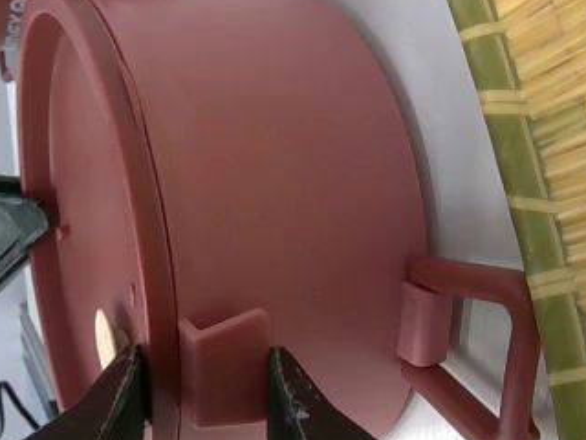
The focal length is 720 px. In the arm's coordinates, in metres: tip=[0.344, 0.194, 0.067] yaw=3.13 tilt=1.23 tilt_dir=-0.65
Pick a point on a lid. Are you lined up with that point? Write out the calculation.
Lid: pixel (105, 264)
Spot straight below the gripper: (330, 338)
Error right in the picture: about -0.084 m
Error up in the picture: about -0.003 m
Picture right, in the arm's axes = (cos(yaw), sin(yaw)) = (cos(3.13), sin(3.13)) = (-1.000, 0.012)
Picture up, in the arm's axes = (-sin(yaw), cos(yaw)) = (-0.012, -1.000)
Move = error right * picture right + error up * picture up = -0.084 * (-1.000, 0.012) + (-0.003) * (-0.012, -1.000) = (0.084, 0.002) m
New position = tip + move = (0.344, 0.194) + (0.084, 0.002) = (0.428, 0.196) m
Length of the move = sqrt(0.084^2 + 0.002^2) = 0.084 m
Lined up (within 0.02 m)? 0.084 >= 0.02, so no
